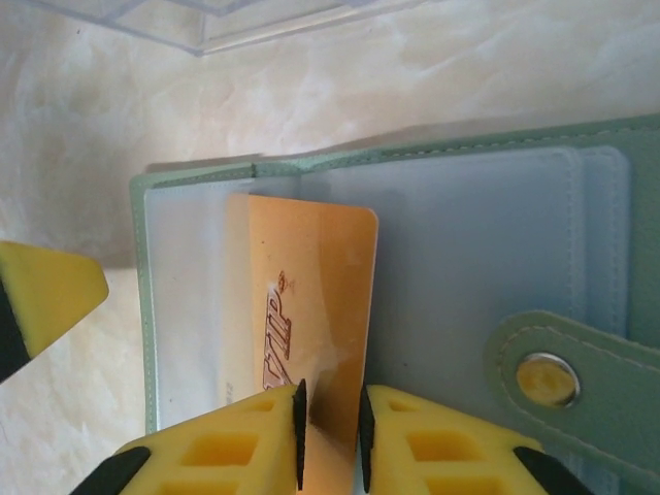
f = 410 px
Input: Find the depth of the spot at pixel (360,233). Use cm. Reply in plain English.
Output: About 8.2 centimetres from the camera.
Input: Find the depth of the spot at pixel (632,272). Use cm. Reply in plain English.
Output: About 7.5 centimetres from the camera.
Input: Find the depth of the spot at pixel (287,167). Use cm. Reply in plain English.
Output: About 11.7 centimetres from the camera.
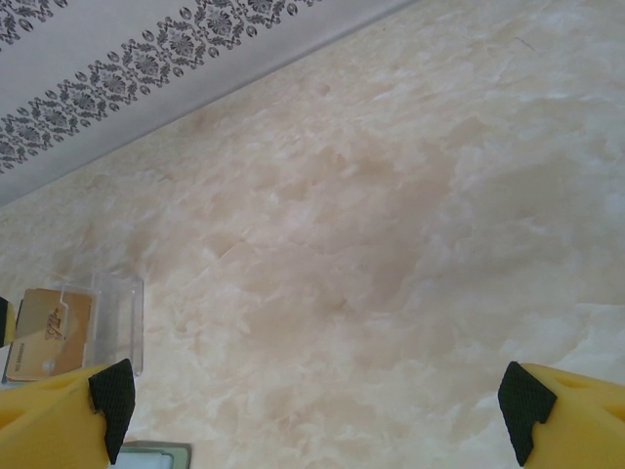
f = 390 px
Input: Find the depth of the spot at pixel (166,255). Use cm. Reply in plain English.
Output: About 41.1 centimetres from the camera.
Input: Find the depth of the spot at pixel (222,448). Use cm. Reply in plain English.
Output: About 27.7 centimetres from the camera.
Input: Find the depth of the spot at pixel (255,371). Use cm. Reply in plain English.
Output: About 29.6 centimetres from the camera.
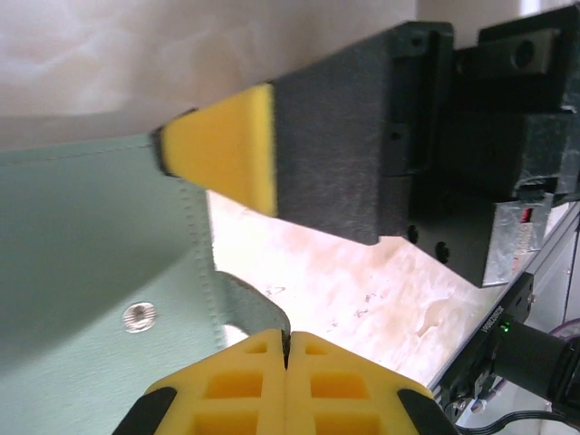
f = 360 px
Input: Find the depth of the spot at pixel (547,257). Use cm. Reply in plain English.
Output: About 47.7 centimetres from the camera.
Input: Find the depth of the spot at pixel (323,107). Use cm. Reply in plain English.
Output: About 9.1 centimetres from the camera.
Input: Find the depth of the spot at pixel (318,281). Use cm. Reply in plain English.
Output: About 19.1 centimetres from the camera.
